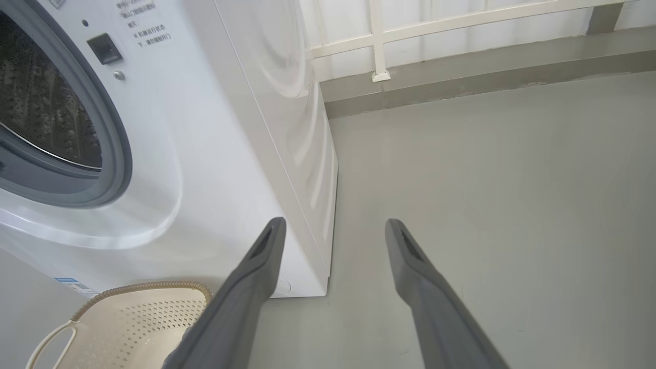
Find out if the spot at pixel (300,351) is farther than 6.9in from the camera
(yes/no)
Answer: yes
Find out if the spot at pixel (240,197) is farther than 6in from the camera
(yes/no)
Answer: yes
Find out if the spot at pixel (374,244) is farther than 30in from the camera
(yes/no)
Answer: no
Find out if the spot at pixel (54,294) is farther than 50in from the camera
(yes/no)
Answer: no
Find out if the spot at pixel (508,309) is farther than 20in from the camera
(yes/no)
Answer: no
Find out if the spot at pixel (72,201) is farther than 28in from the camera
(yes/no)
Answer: no
